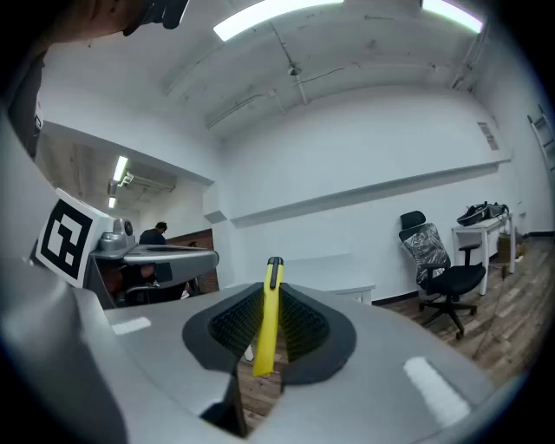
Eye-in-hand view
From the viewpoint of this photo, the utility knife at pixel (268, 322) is 9.3 cm away.
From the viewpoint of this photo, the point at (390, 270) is 120.8 cm away.
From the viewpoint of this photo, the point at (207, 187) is 206.1 cm away.
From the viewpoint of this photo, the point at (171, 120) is 130.4 cm away.
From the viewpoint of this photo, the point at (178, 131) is 142.2 cm away.
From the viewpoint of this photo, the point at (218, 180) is 201.5 cm away.
